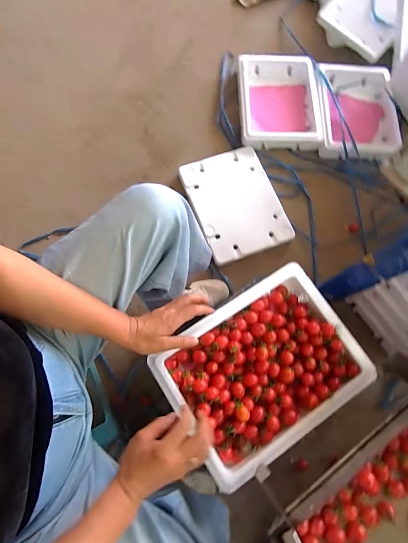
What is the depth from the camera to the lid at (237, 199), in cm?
98.8
